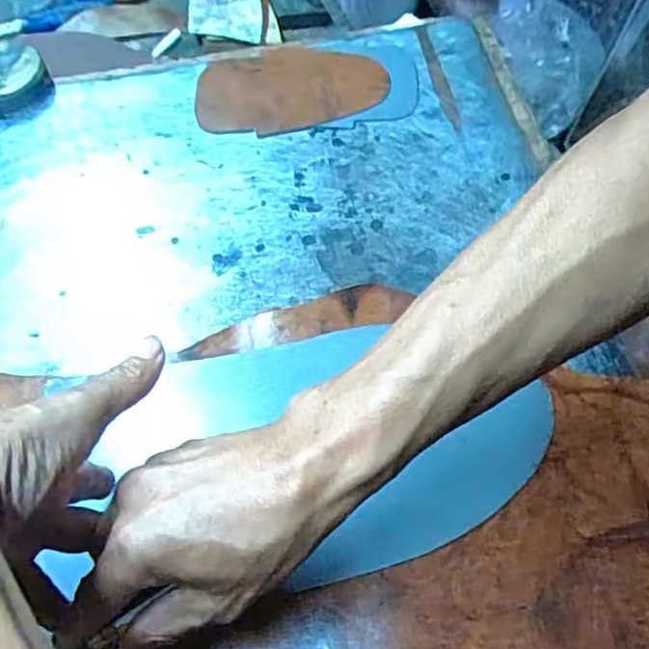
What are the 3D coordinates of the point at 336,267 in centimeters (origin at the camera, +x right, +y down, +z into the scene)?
(0.8, -4.0, 46.9)

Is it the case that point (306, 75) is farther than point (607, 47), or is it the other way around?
point (607, 47)

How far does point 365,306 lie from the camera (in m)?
0.44

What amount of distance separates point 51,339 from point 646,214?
0.36m

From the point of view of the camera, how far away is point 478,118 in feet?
1.79

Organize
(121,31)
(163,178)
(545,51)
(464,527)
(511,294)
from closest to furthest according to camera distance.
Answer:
(511,294) < (464,527) < (163,178) < (121,31) < (545,51)

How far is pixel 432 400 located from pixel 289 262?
0.23 metres

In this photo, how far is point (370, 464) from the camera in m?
0.26

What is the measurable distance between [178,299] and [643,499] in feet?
1.03

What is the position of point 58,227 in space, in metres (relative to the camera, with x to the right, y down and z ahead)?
(-0.201, -0.073, 0.505)

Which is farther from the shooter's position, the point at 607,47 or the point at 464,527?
the point at 607,47

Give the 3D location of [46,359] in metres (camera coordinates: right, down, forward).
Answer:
(-0.179, 0.023, 0.426)

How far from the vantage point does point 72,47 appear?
651 mm

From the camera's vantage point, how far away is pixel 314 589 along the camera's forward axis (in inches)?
13.08

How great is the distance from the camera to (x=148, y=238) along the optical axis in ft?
1.61

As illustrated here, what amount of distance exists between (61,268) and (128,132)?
0.15m

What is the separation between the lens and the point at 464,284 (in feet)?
0.91

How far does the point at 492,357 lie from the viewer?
26.7cm

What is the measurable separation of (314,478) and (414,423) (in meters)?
0.05

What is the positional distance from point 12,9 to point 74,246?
0.39m

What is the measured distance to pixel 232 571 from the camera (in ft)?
0.83

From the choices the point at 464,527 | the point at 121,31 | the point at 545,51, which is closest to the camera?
the point at 464,527
